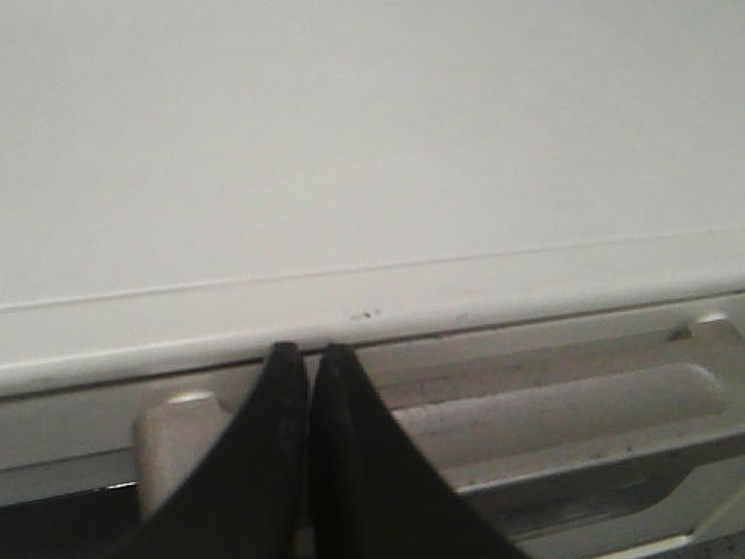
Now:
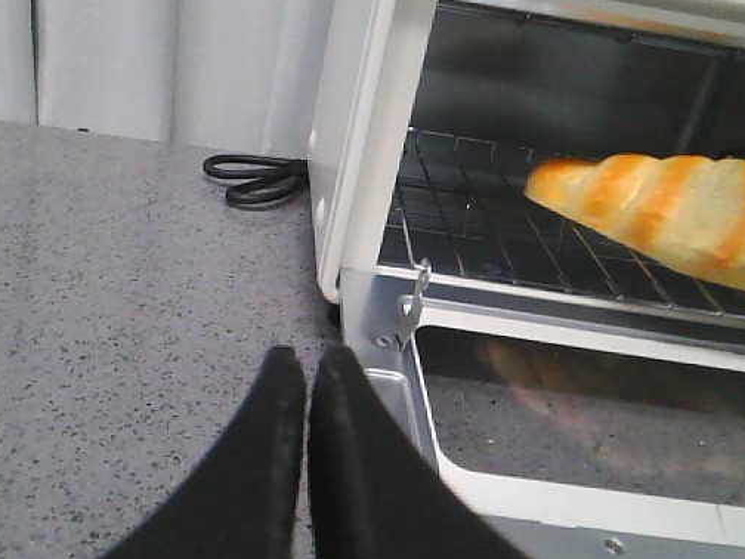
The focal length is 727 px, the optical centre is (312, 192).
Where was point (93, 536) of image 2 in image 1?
out of view
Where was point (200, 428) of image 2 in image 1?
out of view
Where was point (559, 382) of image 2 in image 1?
out of view
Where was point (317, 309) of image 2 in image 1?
out of view
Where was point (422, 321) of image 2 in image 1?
out of view
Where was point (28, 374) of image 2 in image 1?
out of view
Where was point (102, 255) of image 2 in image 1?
out of view
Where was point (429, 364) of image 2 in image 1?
out of view
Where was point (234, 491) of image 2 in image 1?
on the gripper
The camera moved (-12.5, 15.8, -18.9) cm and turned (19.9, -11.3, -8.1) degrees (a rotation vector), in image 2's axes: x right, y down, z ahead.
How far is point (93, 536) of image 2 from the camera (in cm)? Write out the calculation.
In image 1: out of view, so can't triangulate
Depth by eye ≈ 25.4 cm
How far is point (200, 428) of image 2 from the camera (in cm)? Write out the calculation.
In image 1: out of view, so can't triangulate
Depth by eye ≈ 30.9 cm
